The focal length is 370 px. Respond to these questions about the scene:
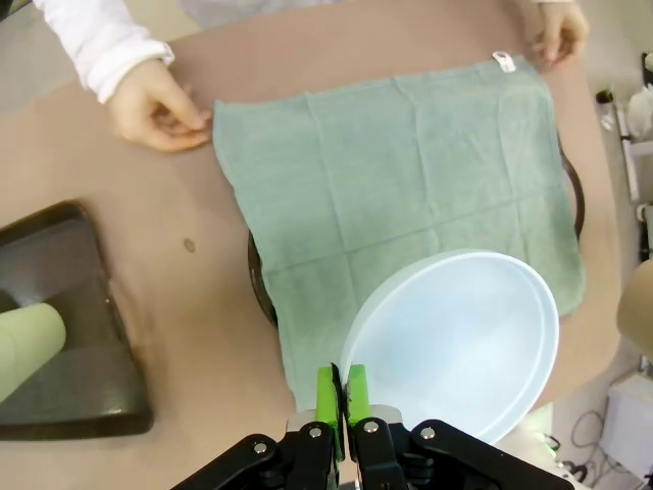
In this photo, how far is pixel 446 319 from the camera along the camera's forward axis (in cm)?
16.0

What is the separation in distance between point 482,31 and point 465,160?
20.5 centimetres

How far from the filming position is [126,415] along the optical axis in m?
0.378

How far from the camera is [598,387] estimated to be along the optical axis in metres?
1.425

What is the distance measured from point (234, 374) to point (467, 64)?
0.489 metres

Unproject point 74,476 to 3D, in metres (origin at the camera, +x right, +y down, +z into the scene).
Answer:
(-0.359, 0.325, 0.381)

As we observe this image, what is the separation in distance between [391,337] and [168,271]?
0.298m

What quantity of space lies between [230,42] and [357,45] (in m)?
0.150

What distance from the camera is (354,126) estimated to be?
383 mm

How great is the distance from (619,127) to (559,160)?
150.0 cm

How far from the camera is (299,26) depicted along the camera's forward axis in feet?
1.239

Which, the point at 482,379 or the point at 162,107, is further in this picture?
the point at 162,107

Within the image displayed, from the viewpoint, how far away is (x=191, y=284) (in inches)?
15.27

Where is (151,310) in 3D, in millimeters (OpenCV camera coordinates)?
(-190, 65, 382)

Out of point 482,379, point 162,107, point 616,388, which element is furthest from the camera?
point 616,388

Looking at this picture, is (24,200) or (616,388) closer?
(24,200)

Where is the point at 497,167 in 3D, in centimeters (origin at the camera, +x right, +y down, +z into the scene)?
(22.2, -10.7, 42.3)

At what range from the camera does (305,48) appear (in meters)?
0.382

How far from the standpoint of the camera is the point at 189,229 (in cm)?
38.1

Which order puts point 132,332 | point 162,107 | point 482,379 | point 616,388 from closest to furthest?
point 482,379 < point 162,107 < point 132,332 < point 616,388

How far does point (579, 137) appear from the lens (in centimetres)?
44.6

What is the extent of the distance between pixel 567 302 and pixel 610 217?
17.9 cm
